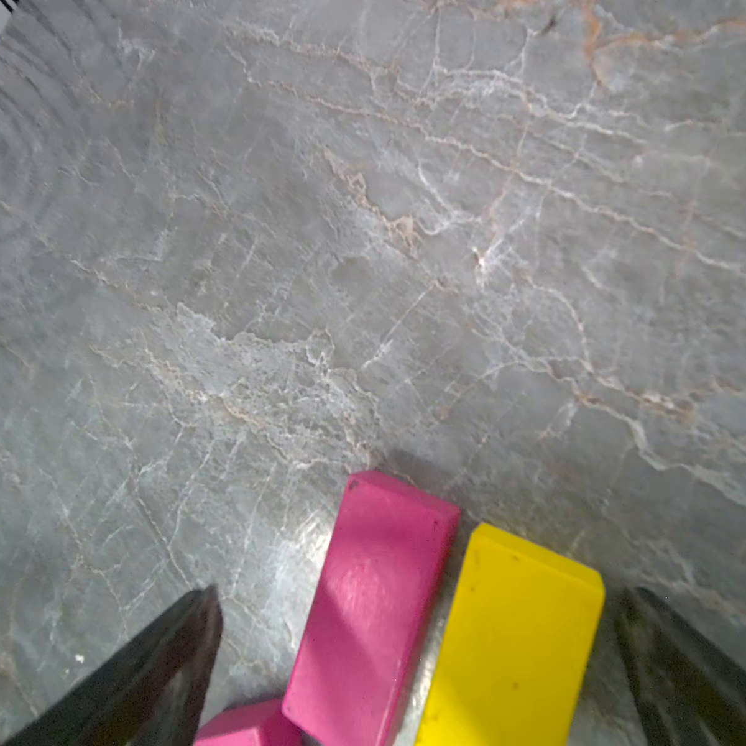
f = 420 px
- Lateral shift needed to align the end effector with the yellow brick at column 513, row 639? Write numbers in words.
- two centimetres to the right
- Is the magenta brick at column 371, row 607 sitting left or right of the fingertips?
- left
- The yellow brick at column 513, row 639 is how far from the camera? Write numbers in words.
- nine centimetres
